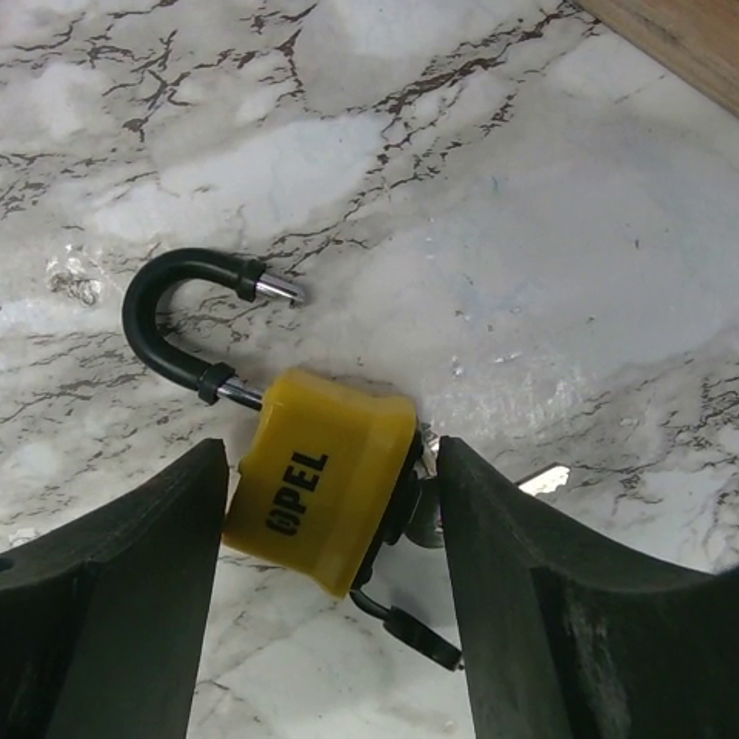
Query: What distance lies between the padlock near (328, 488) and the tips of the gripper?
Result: 1.5 centimetres.
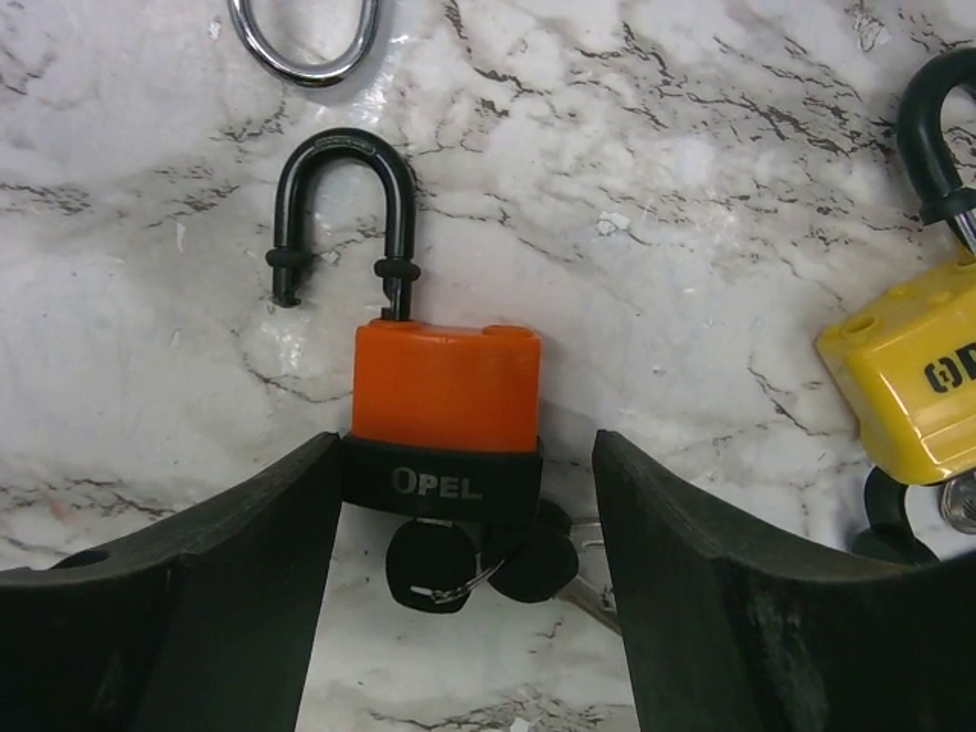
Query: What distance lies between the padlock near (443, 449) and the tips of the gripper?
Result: 1.9 centimetres.
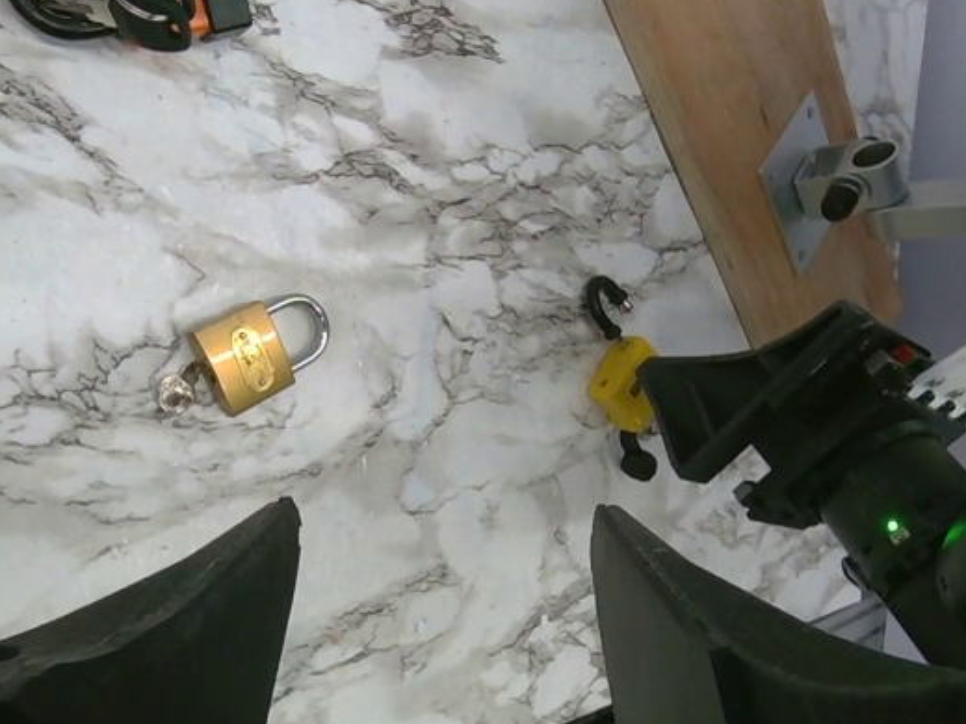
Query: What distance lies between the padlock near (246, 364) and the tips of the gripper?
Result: 16.2 centimetres.
